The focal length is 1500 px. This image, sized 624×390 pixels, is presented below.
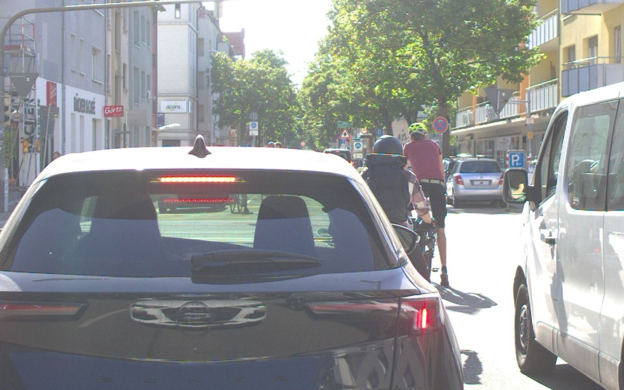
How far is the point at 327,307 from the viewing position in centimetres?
472

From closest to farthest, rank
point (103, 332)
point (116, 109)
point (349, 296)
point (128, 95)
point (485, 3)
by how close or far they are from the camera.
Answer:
point (103, 332)
point (349, 296)
point (485, 3)
point (116, 109)
point (128, 95)

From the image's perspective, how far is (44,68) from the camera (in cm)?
4675

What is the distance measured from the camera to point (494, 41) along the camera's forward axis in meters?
54.0

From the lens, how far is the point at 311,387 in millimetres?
4517

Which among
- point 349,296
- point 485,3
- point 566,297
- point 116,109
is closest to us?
point 349,296

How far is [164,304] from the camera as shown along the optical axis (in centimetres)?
461

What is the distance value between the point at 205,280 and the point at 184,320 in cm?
17

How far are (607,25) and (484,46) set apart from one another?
5.32 meters

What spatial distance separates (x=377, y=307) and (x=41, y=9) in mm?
36339

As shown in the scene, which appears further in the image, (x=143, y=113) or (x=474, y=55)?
(x=143, y=113)

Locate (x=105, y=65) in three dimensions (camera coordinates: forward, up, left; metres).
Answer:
(58.99, 5.06, 8.09)

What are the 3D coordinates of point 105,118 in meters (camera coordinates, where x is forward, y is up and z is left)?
(58.86, 2.98, 8.07)

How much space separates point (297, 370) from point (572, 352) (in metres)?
4.94

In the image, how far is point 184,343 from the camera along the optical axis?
4.57m

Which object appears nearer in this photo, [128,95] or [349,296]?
[349,296]

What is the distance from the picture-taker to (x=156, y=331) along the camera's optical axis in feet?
14.7

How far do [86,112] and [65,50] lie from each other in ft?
18.6

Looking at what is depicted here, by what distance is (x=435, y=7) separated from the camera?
5355 cm

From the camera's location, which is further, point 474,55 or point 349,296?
point 474,55

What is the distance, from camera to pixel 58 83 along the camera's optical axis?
48127 millimetres

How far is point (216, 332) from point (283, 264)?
14.5 inches

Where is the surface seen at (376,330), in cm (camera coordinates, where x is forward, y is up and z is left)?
(463, -41, -20)
